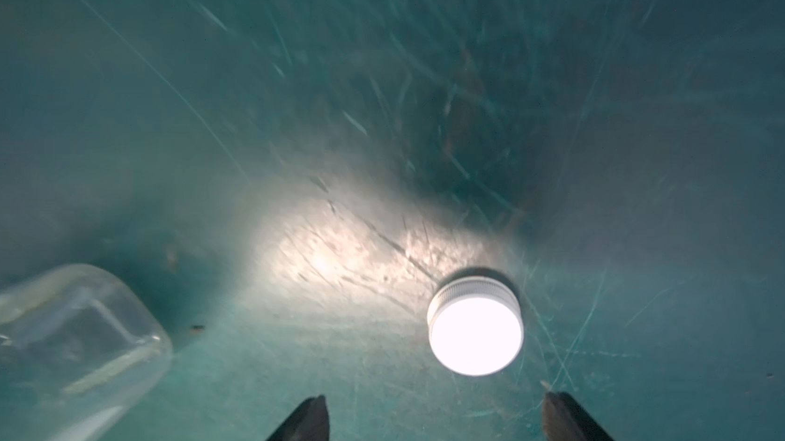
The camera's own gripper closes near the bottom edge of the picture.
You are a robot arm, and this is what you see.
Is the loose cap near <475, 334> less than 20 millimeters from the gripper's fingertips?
No.

